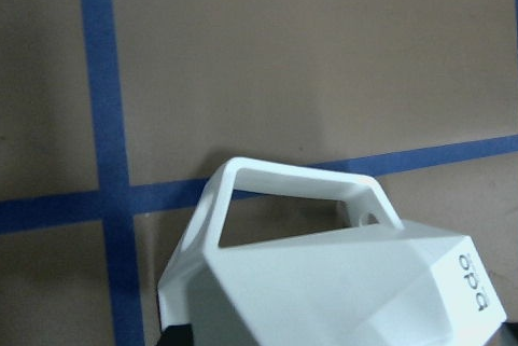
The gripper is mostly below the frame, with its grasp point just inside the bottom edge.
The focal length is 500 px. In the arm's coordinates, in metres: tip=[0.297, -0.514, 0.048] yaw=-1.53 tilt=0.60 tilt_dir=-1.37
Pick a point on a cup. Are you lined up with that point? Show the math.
Cup: at (327, 310)
Where the gripper would land if lowered vertically: (348, 329)
Gap right in the image ≈ -0.018 m
Gap up in the image ≈ 0.014 m
Image right, in the arm's axes = (cos(yaw), sin(yaw)) = (cos(-1.53), sin(-1.53)) = (0.041, -0.999)
Image up, in the arm's axes = (-sin(yaw), cos(yaw)) = (0.999, 0.041)
Move = gap right × image right + gap up × image up = -0.018 × (0.041, -0.999) + 0.014 × (0.999, 0.041) = (0.013, 0.019) m
Goal = tip + move = (0.297, -0.514) + (0.013, 0.019) = (0.310, -0.495) m
Distance to move = √(0.013² + 0.019²) = 0.023 m
Lined up (within 0.02 m)? 0.023 ≥ 0.02, so no
